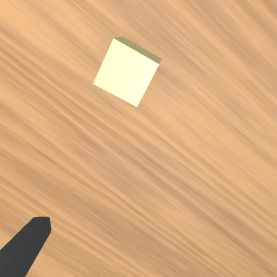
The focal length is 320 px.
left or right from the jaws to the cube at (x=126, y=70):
left
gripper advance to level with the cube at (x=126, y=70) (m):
0.16
